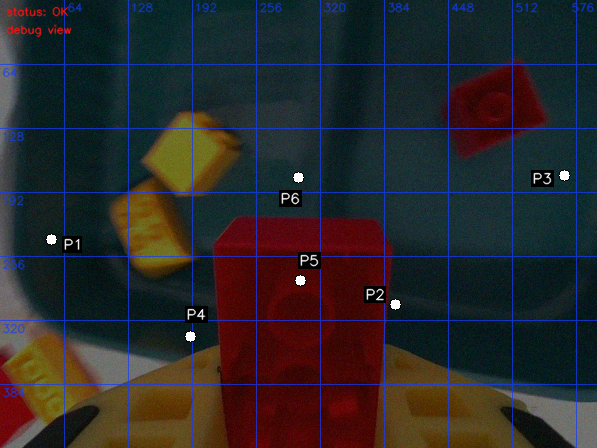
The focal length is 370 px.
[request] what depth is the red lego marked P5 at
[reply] 2.7 inches
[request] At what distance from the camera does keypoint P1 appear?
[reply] 8.6 inches
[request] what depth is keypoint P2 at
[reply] 8.7 inches
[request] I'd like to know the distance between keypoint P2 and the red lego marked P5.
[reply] 6.6 inches
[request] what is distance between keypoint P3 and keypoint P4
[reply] 9.0 inches
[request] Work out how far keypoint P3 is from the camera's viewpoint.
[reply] 8.0 inches
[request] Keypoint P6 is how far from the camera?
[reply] 9.2 inches
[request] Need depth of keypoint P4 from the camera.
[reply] 8.1 inches
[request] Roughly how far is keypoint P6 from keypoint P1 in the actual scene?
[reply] 6.1 inches
